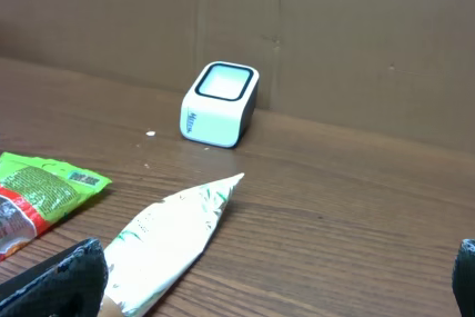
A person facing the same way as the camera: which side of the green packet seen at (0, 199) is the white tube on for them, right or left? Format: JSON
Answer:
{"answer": "right"}
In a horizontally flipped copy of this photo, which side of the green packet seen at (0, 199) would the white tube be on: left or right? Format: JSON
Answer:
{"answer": "left"}
